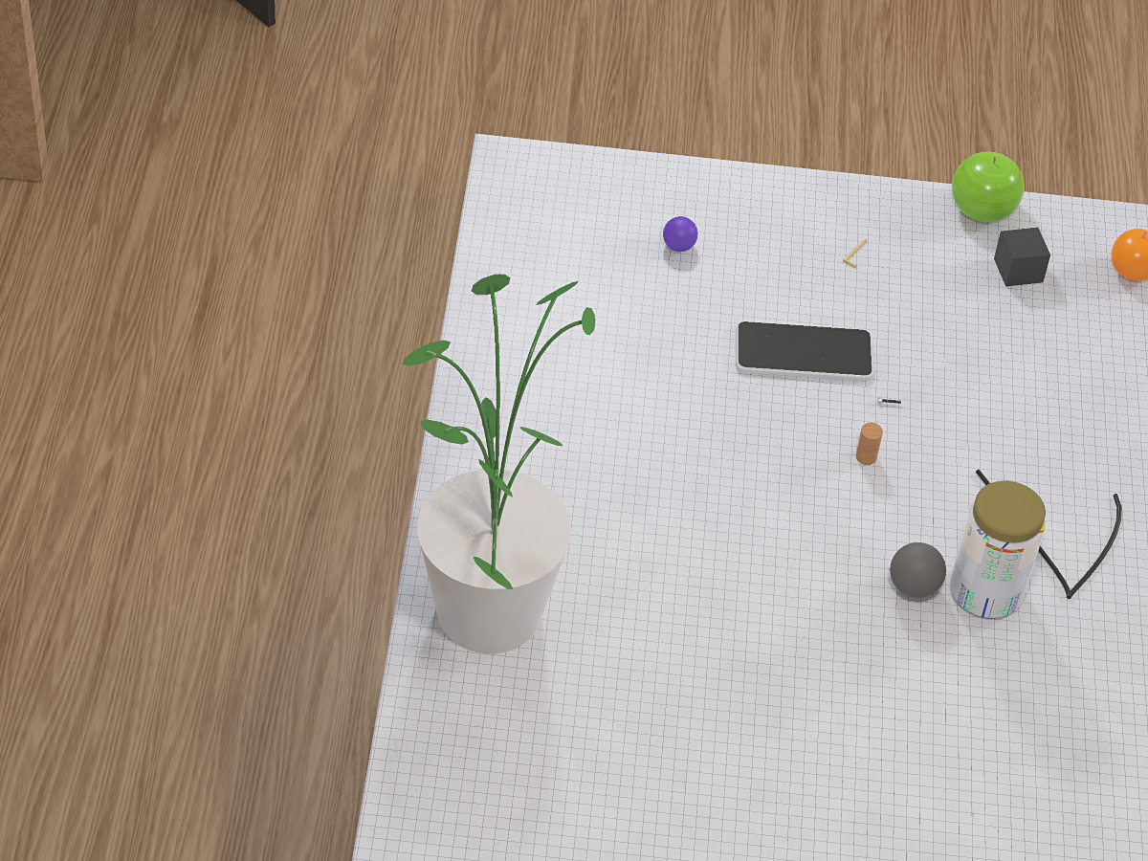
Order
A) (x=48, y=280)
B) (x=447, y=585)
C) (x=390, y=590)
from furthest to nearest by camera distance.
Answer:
(x=48, y=280)
(x=390, y=590)
(x=447, y=585)

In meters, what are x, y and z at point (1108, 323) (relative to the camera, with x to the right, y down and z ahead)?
(0.597, -0.119, 2.980)

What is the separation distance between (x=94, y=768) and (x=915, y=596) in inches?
45.81

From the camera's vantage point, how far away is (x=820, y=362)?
9.527 feet

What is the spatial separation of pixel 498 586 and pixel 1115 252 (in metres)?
0.907

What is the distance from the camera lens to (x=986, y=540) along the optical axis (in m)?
2.610

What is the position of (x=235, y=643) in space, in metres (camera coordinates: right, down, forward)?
(-0.439, 0.276, 3.460)

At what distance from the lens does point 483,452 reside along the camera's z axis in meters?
2.463

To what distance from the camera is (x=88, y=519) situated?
11.742 feet

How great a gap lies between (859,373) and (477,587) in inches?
23.26

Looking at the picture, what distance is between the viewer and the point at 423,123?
4.131 m

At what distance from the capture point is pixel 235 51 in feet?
13.832

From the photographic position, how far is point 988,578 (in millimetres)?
2644

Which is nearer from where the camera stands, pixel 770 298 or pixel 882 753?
pixel 882 753

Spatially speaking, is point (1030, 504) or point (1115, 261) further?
point (1115, 261)

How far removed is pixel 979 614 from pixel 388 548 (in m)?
1.105

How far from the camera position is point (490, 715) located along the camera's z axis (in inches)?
101.65

